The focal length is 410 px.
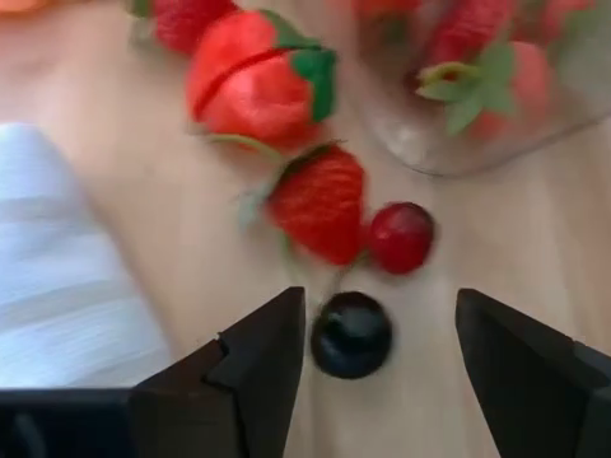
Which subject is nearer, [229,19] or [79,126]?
[229,19]

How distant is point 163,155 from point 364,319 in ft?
0.31

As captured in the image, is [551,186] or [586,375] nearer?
[586,375]

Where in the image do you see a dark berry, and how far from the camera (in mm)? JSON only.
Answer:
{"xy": [350, 333], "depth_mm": 112}

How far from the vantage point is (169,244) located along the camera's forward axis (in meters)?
0.14

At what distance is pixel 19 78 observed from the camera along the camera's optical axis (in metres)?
0.17

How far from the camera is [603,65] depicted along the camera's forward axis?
164mm

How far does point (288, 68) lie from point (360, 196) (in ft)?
0.14

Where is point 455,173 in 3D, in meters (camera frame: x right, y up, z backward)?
(0.055, 0.020, -0.147)

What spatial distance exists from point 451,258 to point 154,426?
0.387ft

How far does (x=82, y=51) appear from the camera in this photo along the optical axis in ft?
0.55

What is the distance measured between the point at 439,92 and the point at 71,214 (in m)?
0.11

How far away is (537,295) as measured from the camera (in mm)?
133

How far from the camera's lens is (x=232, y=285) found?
0.449 ft

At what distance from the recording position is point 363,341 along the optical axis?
4.39 inches

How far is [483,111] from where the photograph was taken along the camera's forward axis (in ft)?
0.41

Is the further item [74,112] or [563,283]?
[74,112]

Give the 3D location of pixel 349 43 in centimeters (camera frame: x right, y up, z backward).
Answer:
(1.8, 7.6, -16.9)
